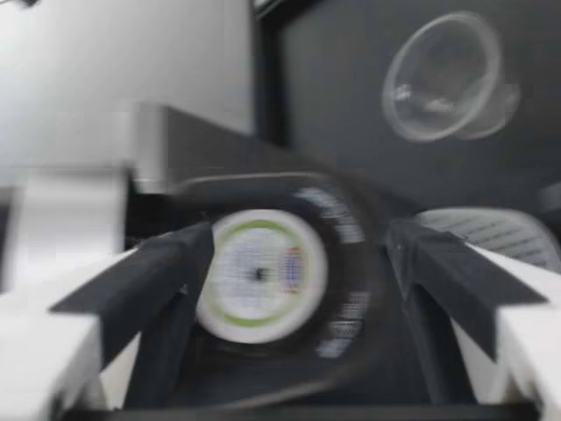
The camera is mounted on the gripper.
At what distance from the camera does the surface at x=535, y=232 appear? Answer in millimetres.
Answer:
373 mm
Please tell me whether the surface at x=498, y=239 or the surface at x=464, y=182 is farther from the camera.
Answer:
The surface at x=464, y=182
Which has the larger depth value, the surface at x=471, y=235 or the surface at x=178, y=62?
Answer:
The surface at x=178, y=62
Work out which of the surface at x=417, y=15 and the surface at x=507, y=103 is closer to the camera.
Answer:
The surface at x=507, y=103
